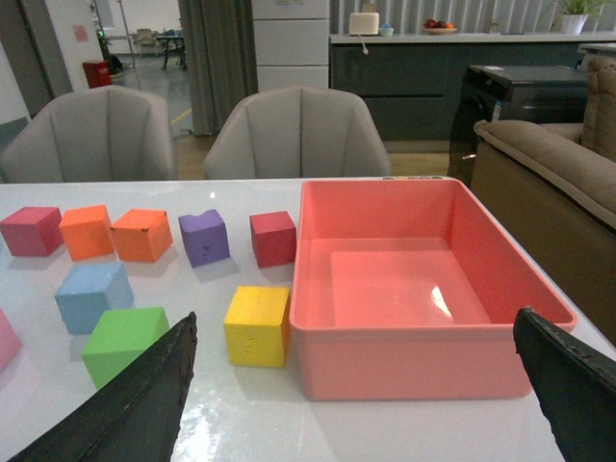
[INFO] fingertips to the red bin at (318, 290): 43.7 centimeters
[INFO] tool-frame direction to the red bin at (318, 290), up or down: down
